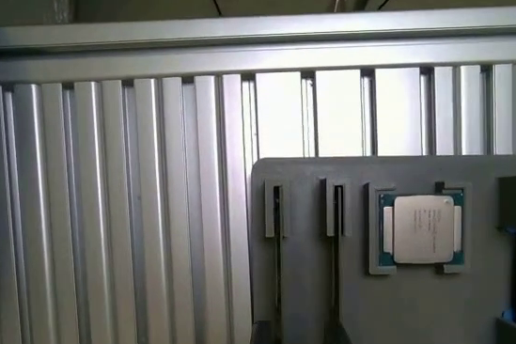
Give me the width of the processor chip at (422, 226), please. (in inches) 1.5 inches
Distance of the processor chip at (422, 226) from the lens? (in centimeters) 22.8 centimeters
